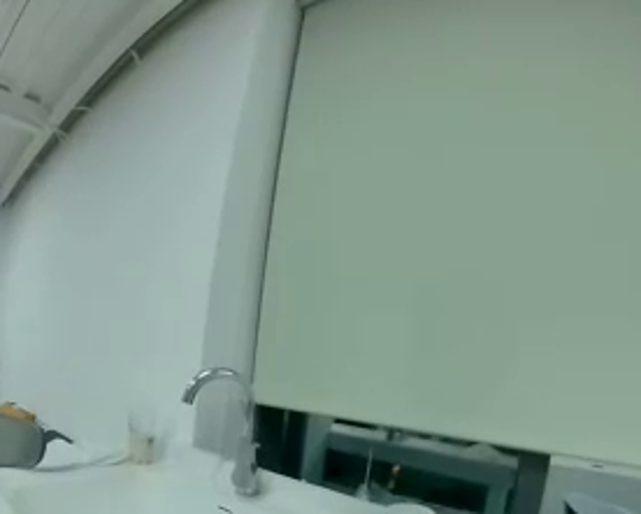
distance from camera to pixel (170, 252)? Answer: That's 107.5 cm.
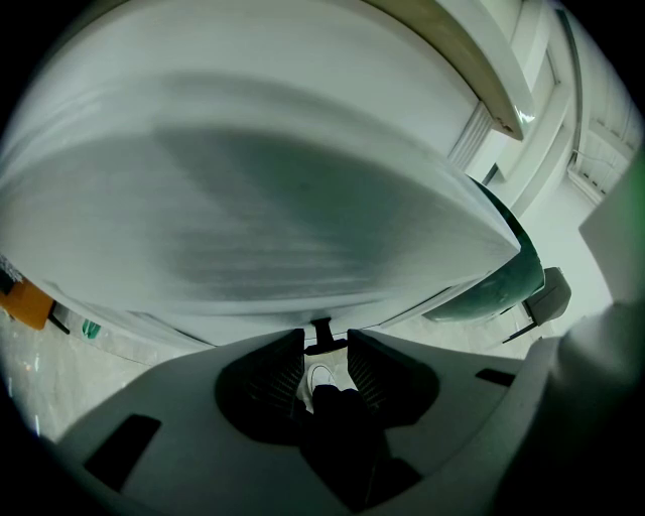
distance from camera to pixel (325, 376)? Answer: That's 44.5 cm.
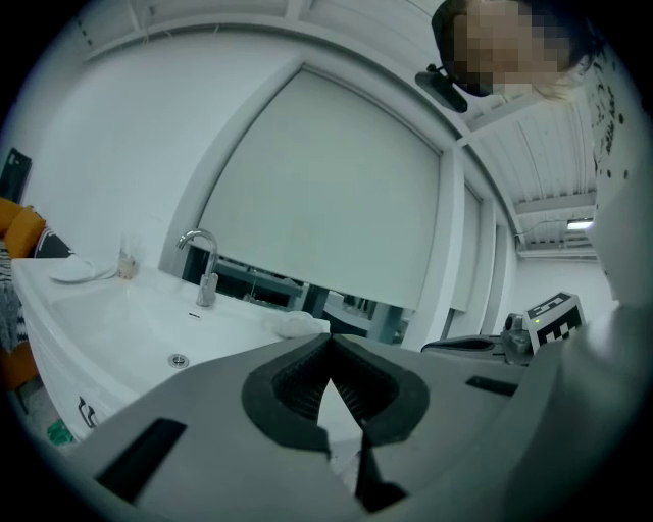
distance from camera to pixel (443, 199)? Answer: That's 112.2 cm.
